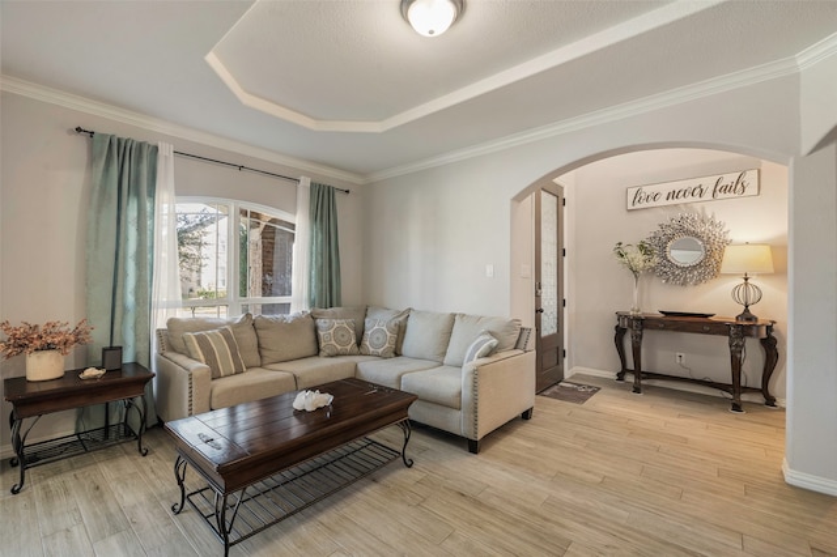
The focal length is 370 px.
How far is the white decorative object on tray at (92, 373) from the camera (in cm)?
251.2
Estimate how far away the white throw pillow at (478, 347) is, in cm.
298.8
